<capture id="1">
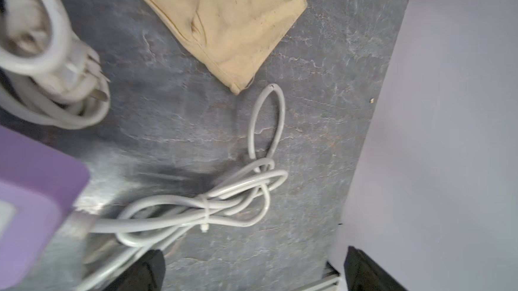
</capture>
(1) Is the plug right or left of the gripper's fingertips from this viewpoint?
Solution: left
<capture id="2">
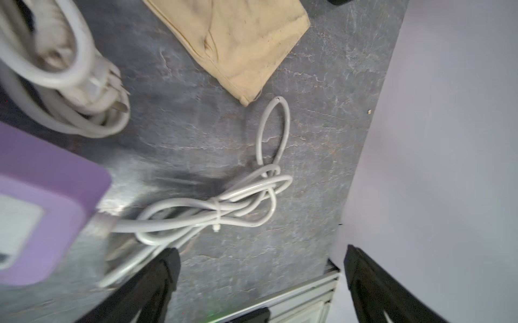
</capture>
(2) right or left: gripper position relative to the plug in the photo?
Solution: right
